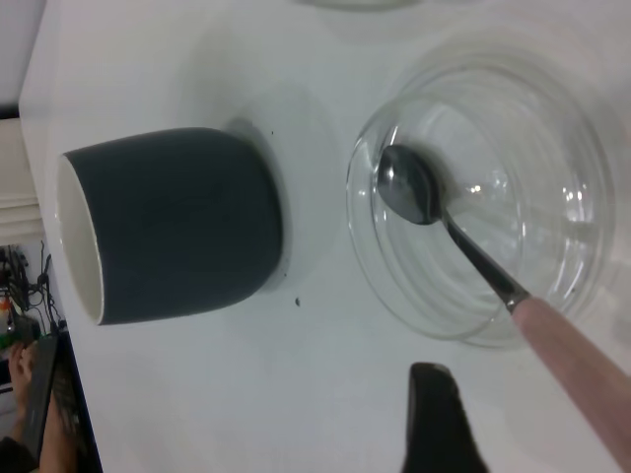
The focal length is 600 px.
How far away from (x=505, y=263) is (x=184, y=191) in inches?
5.53

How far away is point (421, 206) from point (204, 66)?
0.178 meters

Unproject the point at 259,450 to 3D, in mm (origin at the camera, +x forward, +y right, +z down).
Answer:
(369, -31, 128)

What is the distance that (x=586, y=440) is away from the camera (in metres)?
0.172

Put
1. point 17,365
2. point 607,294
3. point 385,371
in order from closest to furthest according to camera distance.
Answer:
point 607,294
point 385,371
point 17,365

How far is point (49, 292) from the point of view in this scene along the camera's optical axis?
1331mm

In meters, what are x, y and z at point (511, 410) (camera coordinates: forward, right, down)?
(0.194, 0.064, 0.054)

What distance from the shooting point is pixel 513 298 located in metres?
0.170

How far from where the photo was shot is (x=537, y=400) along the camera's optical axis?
18.4 cm

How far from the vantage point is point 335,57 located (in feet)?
0.761

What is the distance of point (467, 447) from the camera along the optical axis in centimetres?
9.2

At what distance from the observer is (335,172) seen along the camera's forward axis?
24.6 cm

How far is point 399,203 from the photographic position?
8.29 inches

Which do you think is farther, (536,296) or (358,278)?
(358,278)

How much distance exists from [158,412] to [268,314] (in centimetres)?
27.7

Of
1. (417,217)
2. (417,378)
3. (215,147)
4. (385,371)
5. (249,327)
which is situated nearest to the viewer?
(417,378)

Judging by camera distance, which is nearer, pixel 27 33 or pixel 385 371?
pixel 385 371

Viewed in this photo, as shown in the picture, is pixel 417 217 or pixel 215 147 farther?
pixel 215 147

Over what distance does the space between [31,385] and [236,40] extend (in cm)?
132.5

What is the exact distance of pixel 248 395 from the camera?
36.7 cm

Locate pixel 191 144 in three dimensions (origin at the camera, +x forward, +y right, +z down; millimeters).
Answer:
(281, -55, -46)

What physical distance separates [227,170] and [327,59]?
7.1cm

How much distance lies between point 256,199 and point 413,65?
0.105 m
